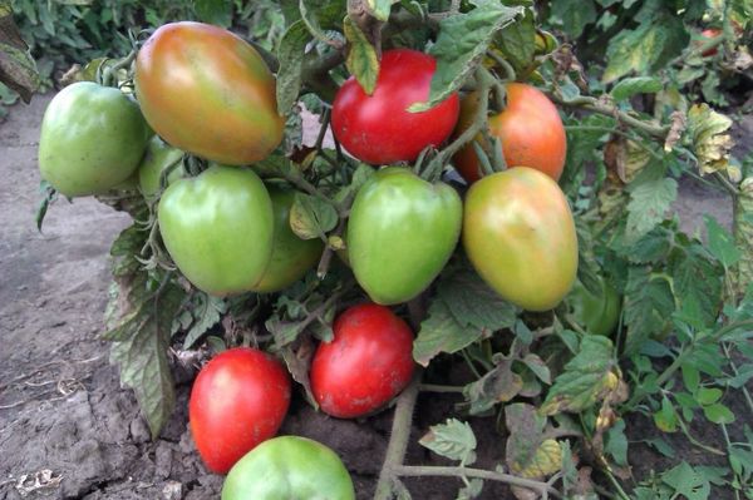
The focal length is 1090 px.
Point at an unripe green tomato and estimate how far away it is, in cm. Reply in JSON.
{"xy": [521, 237], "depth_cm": 53.5}
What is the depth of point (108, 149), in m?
0.571
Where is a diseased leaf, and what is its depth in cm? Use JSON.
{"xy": [290, 65], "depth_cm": 51.7}
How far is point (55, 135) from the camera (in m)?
0.567
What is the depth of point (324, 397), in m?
0.635
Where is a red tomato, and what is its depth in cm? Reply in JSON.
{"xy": [389, 112], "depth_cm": 54.1}
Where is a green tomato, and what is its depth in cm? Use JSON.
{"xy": [402, 233], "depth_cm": 53.7}
